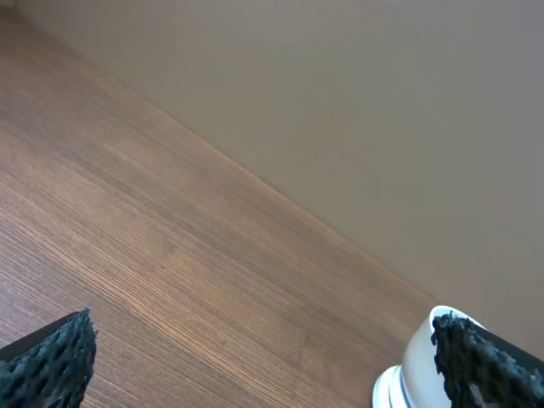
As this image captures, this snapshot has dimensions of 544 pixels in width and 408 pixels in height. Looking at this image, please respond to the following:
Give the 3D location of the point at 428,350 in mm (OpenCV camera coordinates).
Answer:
(135, 127, 314)

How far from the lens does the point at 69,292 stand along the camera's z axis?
10.50 inches

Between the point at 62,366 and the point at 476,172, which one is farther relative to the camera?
the point at 476,172

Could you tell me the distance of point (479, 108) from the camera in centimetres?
53.1

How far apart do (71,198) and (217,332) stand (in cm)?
18.1

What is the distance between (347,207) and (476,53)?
291 mm

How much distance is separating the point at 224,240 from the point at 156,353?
17.5 cm

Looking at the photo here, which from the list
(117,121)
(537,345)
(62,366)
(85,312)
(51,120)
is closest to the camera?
(62,366)

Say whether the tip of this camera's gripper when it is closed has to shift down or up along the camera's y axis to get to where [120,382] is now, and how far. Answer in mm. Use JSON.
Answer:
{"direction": "down", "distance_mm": 83}

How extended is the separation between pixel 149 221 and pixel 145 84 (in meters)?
0.32

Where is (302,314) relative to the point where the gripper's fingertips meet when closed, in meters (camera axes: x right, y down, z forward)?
(0.033, 0.087, 0.307)

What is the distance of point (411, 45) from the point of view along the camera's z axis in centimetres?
51.6

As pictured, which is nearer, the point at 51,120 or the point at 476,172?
the point at 51,120

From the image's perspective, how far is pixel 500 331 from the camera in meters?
0.66

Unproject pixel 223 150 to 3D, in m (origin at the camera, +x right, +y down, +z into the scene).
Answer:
(-0.081, -0.090, 0.620)

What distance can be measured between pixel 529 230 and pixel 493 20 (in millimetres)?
326

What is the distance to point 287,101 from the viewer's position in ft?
1.88

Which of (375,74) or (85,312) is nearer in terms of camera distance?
(85,312)

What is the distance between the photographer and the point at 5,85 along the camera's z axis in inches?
16.43

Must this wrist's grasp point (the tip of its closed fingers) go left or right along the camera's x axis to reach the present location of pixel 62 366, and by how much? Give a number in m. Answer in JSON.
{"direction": "left", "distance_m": 0.047}

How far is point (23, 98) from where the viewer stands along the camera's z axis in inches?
16.46

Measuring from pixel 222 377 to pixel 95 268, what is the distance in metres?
0.13

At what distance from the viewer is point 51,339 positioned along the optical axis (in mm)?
79

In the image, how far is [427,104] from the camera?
1.777 ft

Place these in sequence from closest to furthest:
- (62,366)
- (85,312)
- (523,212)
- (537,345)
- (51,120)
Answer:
(62,366) < (85,312) < (51,120) < (523,212) < (537,345)

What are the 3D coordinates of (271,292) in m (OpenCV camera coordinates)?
(-0.001, 0.097, 0.402)

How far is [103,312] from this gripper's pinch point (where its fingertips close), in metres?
0.22
